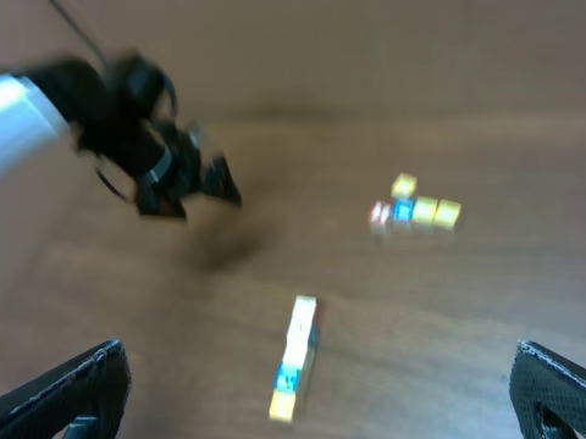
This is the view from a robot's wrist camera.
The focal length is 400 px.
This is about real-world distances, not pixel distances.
Between the point at column 573, row 128 and the point at column 538, row 298, the distance is 11.3 inches.
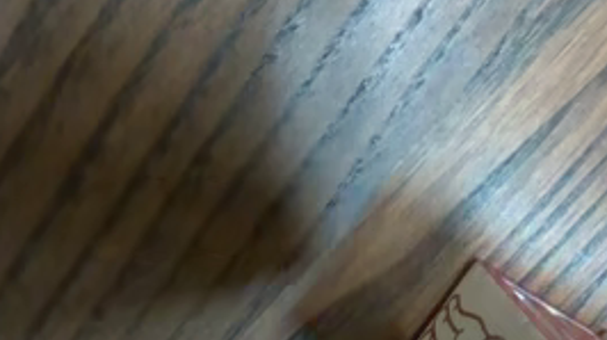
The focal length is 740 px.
Between the point at column 523, row 231 and the point at column 532, row 265, the distance is 0.3 inches.
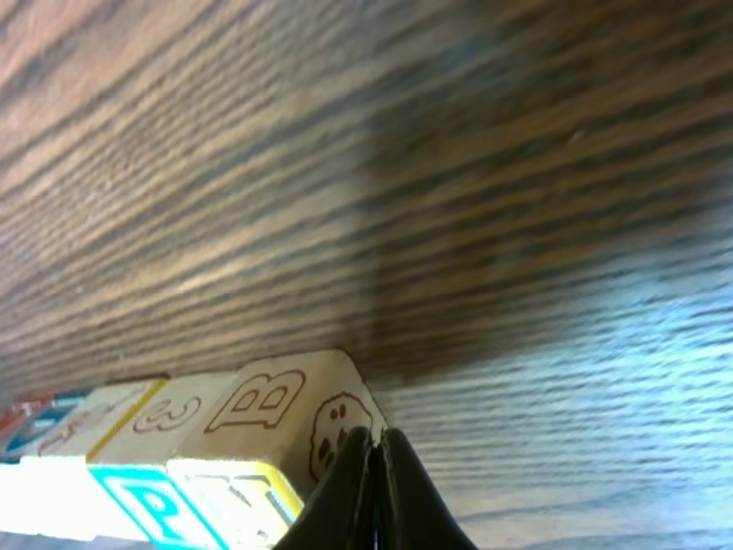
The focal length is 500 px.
Between the point at column 614, row 291 and the point at column 289, row 341, the distance is 2.6 inches.
